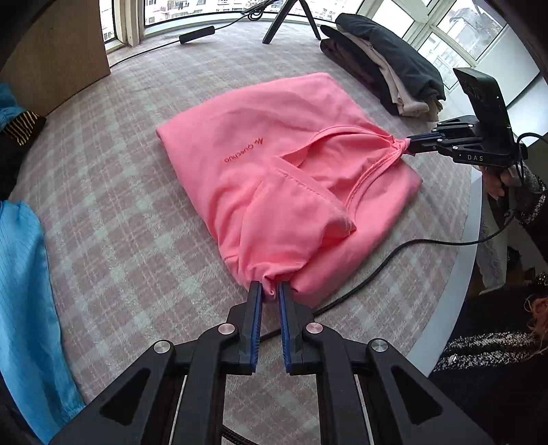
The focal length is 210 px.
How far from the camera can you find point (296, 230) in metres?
0.15

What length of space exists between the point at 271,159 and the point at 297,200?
0.188ft

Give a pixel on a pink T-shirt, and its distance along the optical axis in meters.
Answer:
[274, 164], 0.176 meters

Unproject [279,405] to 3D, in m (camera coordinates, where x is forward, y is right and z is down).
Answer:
(0.136, 0.008, 0.150)

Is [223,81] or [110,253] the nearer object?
[110,253]

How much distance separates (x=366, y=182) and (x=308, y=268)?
4.58 inches

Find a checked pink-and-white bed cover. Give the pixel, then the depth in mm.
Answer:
(120, 205), 158 mm

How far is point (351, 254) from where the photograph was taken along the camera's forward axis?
175 mm

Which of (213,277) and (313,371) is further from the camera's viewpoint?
(213,277)

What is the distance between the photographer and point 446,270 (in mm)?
226

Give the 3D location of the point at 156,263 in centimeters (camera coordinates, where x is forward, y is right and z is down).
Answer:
(15.0, -9.2, 2.5)

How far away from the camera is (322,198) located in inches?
6.31

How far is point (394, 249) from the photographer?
8.25 inches

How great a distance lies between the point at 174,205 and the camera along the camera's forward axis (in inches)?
6.61

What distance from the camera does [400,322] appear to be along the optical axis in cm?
18.2

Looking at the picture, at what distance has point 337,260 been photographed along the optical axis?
0.17 metres

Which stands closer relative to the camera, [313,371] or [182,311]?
[313,371]

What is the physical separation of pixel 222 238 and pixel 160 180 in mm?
84

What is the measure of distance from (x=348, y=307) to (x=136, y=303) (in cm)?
18.4
